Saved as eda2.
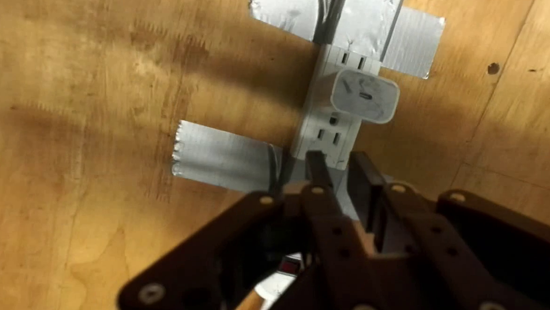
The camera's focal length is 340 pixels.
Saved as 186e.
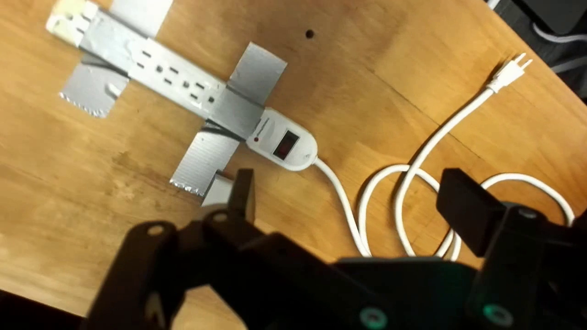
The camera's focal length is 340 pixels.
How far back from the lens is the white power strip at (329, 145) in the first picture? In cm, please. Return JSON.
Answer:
{"answer_cm": 26.1}
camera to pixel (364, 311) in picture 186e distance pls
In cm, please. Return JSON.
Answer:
{"answer_cm": 7.0}
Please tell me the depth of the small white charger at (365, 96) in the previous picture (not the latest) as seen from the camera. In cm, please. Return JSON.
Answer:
{"answer_cm": 20.9}
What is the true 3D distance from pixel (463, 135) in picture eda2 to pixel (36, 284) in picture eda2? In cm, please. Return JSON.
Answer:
{"answer_cm": 39.4}
